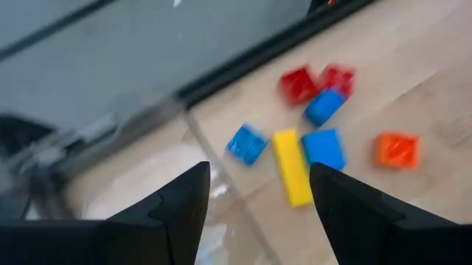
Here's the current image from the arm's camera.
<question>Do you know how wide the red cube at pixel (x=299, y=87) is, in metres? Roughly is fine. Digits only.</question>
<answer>0.03</answer>
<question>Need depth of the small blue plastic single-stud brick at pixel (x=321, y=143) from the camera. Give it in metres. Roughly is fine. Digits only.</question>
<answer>0.23</answer>
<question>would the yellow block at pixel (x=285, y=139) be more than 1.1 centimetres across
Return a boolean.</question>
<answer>true</answer>
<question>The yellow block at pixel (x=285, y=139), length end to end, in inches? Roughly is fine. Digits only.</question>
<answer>3</answer>
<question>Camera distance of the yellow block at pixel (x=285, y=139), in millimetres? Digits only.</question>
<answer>245</answer>
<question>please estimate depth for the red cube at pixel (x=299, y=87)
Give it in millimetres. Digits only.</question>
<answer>248</answer>
